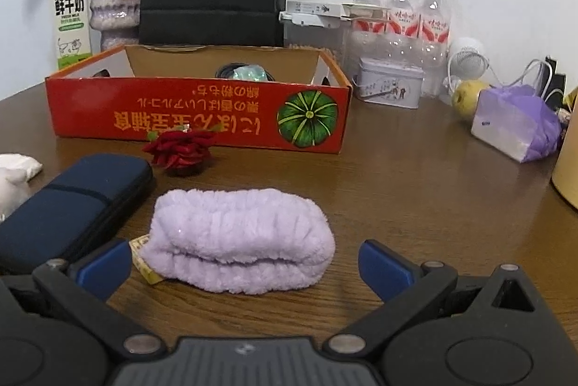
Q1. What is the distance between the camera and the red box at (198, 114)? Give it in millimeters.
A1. 339 mm

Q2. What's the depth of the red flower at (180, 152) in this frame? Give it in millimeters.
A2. 281 mm

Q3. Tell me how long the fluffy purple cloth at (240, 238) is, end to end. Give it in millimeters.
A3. 101 mm

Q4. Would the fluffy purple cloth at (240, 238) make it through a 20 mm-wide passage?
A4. no

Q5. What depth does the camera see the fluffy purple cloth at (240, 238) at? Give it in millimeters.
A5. 170 mm

